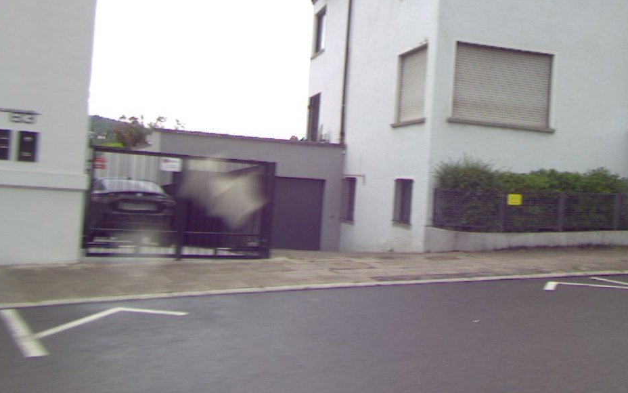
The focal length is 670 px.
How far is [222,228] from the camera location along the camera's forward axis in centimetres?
1290

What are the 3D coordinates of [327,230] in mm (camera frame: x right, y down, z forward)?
(409, 941, 19678)

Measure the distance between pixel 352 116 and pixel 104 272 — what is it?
37.9 feet

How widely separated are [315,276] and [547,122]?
8.06m

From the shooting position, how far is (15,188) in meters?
9.16

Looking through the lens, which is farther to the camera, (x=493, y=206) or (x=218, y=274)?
(x=493, y=206)

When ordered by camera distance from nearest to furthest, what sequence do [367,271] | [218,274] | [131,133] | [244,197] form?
[218,274], [367,271], [244,197], [131,133]

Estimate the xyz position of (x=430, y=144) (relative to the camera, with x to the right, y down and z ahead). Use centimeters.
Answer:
(242, -105, 1377)

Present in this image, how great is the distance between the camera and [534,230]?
42.8 ft

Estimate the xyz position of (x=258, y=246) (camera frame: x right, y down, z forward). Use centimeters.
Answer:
(-91, 77, 1098)

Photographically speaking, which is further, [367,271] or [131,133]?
[131,133]

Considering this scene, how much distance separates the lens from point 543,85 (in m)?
14.4

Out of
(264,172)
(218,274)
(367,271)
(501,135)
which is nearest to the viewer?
(218,274)

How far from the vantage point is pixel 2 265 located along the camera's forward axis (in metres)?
8.90

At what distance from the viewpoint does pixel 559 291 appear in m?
8.38

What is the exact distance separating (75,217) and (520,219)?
27.7ft

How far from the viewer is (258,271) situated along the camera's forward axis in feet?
29.4

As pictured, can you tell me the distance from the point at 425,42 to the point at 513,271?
5871mm

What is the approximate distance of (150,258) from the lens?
9609 mm

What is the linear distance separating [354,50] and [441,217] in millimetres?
6974

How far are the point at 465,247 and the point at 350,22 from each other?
938cm

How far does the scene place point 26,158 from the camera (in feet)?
30.1
